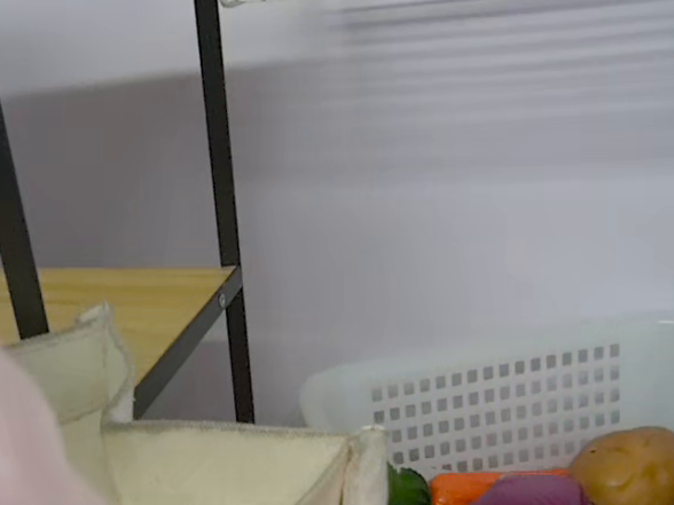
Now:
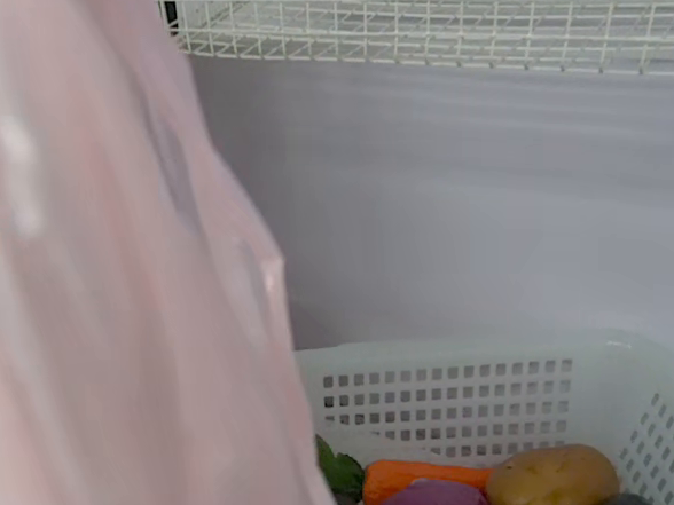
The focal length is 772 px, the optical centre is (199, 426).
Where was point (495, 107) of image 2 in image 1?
[514, 96]
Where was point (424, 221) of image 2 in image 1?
[442, 228]
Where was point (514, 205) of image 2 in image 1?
[538, 196]
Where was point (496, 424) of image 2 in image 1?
[551, 422]
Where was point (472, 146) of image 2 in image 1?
[491, 140]
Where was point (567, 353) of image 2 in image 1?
[614, 337]
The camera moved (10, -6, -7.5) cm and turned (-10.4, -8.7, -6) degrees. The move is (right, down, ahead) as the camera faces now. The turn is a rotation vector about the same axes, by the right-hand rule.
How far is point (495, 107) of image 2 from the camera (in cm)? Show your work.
In image 1: (514, 96)
Lens distortion: small, but non-square pixels can throw off triangulation
Estimated depth ≈ 46.9 cm
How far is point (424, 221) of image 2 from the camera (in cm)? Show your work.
In image 1: (442, 228)
Lens distortion: small, but non-square pixels can throw off triangulation
Estimated depth ≈ 53.7 cm
